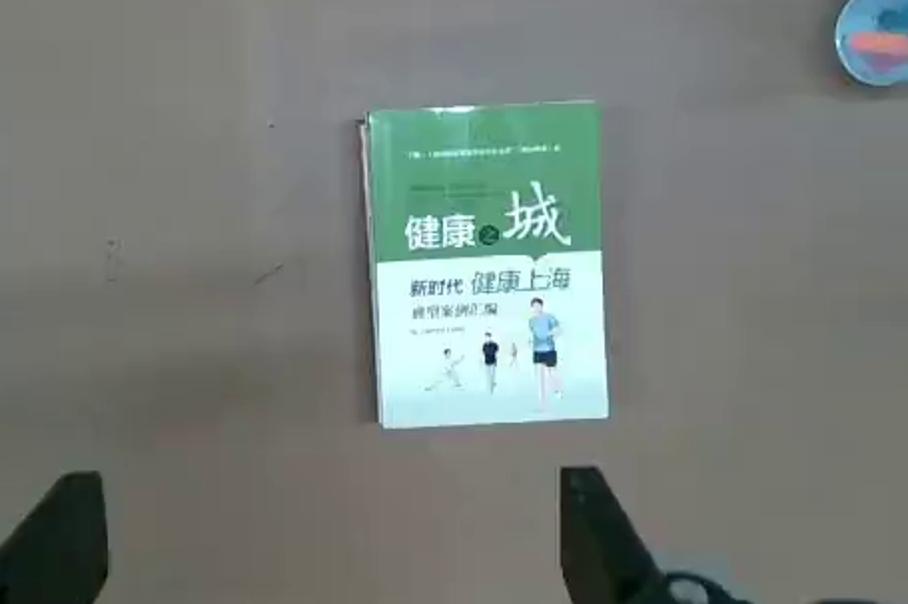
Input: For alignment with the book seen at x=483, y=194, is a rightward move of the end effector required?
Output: yes
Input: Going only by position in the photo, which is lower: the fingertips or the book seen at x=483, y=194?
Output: In the photo, the fingertips appear lower than the book seen at x=483, y=194.
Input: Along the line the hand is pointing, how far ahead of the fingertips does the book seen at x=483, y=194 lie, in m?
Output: 0.424 m ahead.
